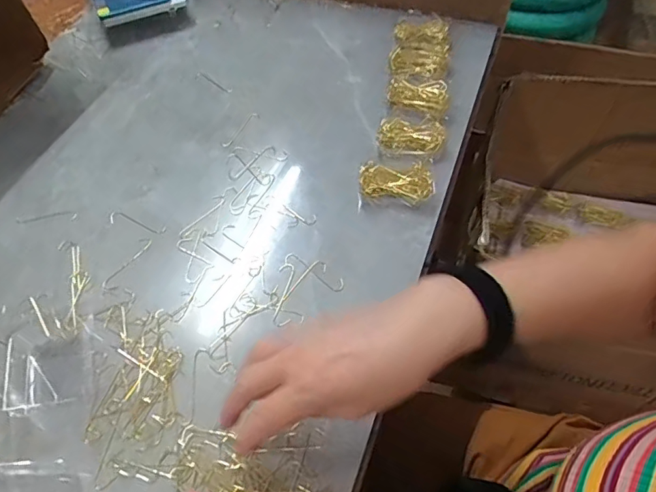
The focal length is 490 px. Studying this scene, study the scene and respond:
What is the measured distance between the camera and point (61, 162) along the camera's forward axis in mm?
566

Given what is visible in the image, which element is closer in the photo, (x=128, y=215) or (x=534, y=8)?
(x=128, y=215)

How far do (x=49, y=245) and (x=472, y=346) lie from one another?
430mm

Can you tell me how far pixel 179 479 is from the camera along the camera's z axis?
14.15 inches

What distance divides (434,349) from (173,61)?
0.571 metres

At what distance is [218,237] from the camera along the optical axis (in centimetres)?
49.4

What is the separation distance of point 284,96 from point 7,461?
1.577 ft

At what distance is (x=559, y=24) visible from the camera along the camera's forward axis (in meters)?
1.632

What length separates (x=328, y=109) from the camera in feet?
1.987

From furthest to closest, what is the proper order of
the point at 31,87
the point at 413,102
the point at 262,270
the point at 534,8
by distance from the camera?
the point at 534,8, the point at 31,87, the point at 413,102, the point at 262,270

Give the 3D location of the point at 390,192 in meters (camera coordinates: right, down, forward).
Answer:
(0.064, -0.055, 0.500)

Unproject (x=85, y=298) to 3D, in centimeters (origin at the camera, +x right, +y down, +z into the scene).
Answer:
(-22.7, 4.9, 45.6)

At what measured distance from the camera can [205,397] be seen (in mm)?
396

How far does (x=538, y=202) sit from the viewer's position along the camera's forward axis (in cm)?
85.7

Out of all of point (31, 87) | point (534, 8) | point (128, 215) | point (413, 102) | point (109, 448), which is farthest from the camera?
point (534, 8)

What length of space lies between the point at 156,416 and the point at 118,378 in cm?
5.1

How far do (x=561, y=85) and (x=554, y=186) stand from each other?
0.242m

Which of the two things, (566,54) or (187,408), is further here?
(566,54)

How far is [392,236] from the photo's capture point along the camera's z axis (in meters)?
0.482

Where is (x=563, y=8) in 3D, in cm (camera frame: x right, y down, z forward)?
(76.6, -77.4, 158.6)

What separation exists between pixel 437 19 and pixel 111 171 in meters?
0.476

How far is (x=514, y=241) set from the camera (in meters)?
0.822

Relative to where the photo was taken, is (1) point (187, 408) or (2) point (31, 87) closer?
(1) point (187, 408)
